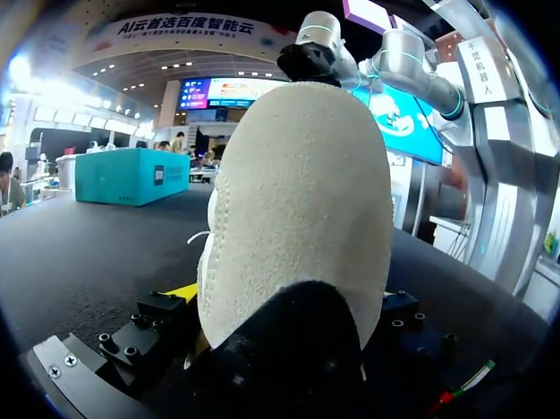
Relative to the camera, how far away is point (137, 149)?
326 mm

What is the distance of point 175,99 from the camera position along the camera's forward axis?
539.8 cm

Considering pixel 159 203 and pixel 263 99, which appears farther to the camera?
pixel 159 203

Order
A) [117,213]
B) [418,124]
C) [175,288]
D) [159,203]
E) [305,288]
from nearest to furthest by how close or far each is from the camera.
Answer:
1. [305,288]
2. [175,288]
3. [117,213]
4. [159,203]
5. [418,124]

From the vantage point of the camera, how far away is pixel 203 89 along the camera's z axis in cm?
561.8

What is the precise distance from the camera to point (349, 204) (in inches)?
2.14

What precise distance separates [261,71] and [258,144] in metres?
7.642

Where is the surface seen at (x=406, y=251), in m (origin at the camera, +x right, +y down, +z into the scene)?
(0.218, 0.072, 0.268)

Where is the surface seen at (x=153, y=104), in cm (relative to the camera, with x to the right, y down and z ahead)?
(-459.6, -387.4, 495.4)

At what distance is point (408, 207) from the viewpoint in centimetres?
169.4

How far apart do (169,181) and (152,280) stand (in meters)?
0.472

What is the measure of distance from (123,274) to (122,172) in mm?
345

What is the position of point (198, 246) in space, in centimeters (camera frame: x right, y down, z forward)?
(-10.5, 4.7, 22.3)

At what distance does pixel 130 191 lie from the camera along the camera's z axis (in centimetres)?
34.6

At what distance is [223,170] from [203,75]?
304.22 inches

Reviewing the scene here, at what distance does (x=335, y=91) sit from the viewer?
58 mm

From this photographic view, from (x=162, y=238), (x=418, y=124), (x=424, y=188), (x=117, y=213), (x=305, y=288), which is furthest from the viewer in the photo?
(x=424, y=188)

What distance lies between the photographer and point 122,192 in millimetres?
343

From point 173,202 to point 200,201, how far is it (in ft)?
0.254

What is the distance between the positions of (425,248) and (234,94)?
7.342 m

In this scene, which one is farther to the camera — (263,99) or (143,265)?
(143,265)

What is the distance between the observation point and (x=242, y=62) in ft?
16.436

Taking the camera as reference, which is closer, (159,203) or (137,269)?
(137,269)
